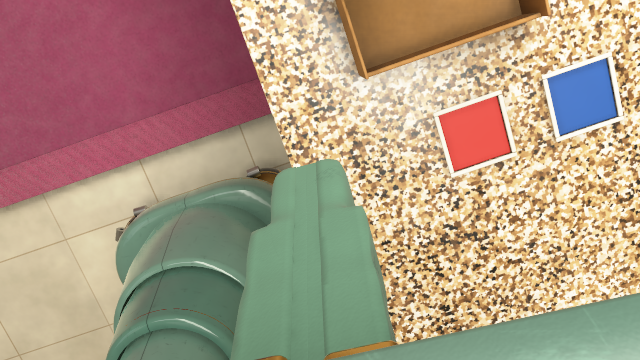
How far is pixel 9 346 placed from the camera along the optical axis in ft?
5.25

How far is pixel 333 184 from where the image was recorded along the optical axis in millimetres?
132

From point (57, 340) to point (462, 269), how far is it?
4.746 feet

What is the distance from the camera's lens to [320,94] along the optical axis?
0.55m

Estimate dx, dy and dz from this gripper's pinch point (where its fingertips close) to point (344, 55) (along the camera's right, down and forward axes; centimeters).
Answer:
(2.7, -13.3, 38.6)

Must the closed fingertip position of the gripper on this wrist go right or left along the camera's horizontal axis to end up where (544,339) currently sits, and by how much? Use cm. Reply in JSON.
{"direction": "right", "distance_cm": 2.7}

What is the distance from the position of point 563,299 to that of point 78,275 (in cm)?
138.0

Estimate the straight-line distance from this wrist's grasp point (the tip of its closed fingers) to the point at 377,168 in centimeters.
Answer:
42.4

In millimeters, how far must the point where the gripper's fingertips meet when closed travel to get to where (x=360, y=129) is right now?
413

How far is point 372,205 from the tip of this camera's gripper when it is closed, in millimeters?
434

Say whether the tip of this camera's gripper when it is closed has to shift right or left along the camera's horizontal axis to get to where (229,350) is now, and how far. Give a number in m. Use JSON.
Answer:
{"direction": "left", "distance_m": 0.149}

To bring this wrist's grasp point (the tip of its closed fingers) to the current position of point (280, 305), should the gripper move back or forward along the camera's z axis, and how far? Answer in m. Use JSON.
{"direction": "back", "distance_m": 0.057}

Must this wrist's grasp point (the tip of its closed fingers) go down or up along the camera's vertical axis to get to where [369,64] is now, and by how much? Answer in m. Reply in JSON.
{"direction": "up", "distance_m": 0.124}

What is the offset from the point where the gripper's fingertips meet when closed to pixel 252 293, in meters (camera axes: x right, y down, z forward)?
(-0.012, 0.018, -0.051)

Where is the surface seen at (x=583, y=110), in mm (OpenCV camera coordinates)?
(284, -75, 561)

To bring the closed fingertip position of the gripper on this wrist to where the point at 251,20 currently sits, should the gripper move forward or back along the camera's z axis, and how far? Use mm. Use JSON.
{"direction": "forward", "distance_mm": 374}

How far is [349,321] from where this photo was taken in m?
0.09

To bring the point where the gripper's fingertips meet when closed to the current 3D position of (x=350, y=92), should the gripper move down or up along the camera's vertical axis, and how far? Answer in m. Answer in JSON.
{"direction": "up", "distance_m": 0.096}

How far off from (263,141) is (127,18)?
18.66 inches

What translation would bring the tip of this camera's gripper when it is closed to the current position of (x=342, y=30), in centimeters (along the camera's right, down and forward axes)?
(2.4, -15.7, 38.0)
